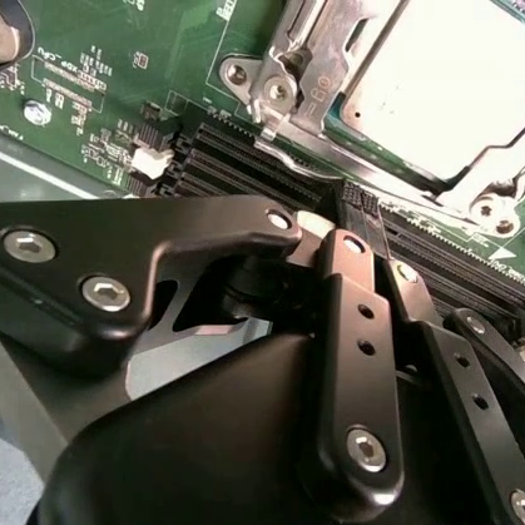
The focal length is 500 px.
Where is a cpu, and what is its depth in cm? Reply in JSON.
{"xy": [451, 75], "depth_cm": 12.1}
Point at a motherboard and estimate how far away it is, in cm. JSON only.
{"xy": [127, 64], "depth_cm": 14.2}
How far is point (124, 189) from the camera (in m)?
0.178
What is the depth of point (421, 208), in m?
0.161
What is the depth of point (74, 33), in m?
0.137
